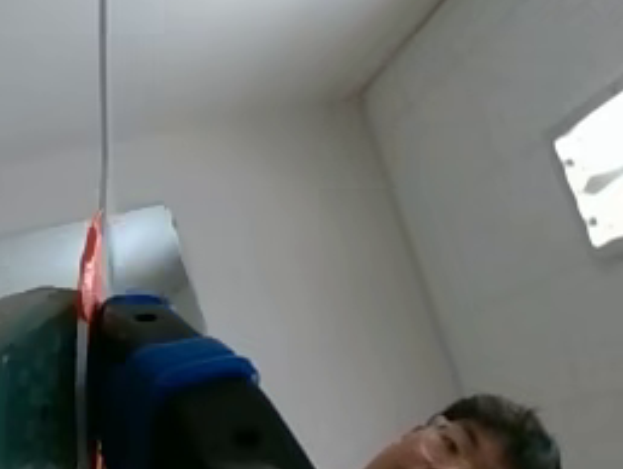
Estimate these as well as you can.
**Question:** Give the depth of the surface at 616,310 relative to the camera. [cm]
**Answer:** 200 cm

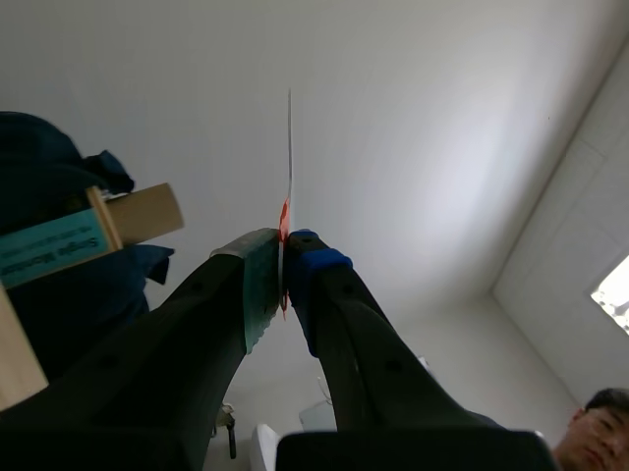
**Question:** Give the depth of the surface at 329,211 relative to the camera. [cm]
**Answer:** 140 cm

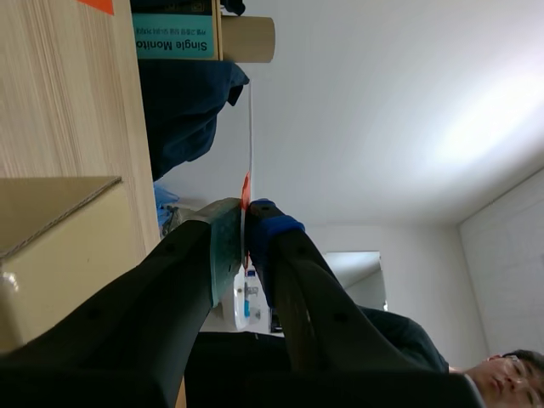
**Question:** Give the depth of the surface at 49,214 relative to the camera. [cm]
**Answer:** 14 cm

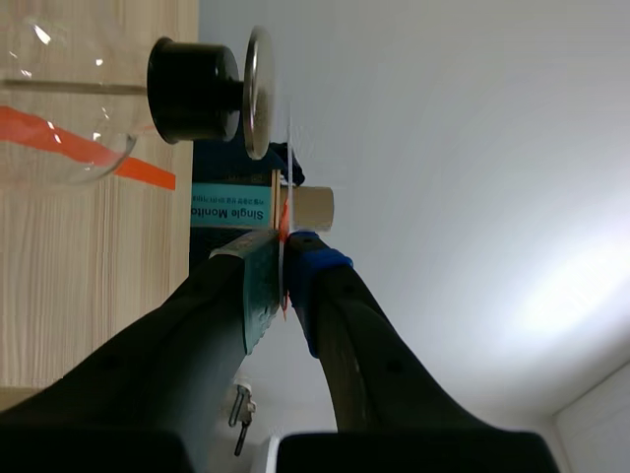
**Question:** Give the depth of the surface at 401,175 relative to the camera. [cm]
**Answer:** 113 cm

